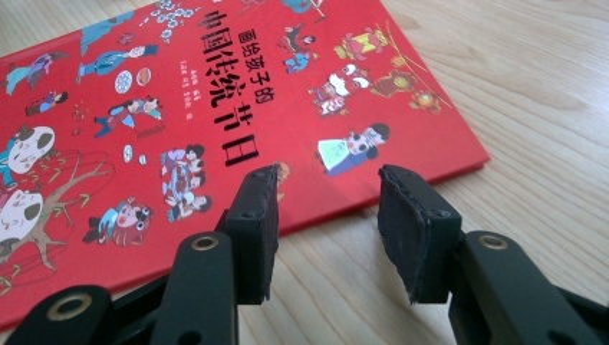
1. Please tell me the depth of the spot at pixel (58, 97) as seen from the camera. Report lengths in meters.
0.175
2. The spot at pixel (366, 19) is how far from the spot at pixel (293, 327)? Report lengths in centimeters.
14.7
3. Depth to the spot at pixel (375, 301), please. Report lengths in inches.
4.3
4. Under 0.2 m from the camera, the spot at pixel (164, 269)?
yes
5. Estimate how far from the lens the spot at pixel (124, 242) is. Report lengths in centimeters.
12.6
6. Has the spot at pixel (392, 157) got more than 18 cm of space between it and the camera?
no
